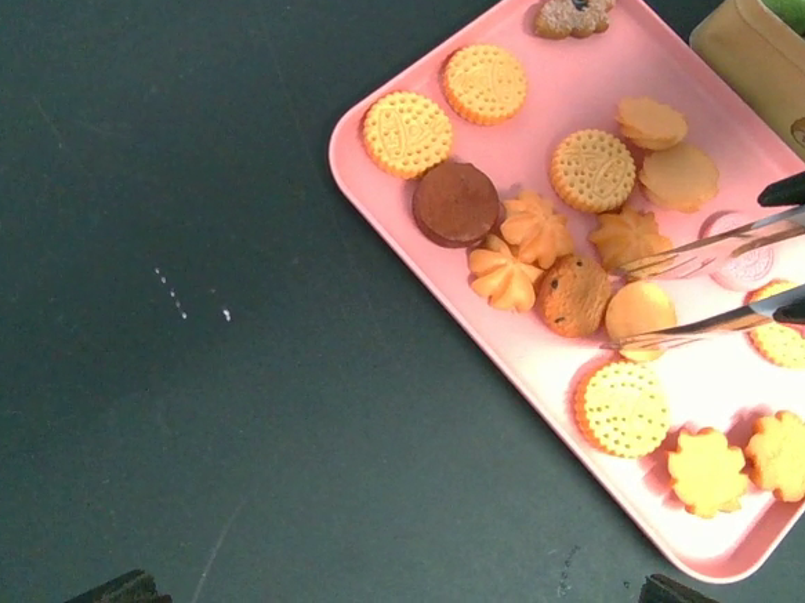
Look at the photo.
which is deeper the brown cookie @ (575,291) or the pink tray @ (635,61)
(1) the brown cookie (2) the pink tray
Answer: 2
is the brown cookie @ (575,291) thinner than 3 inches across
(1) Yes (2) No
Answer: 1
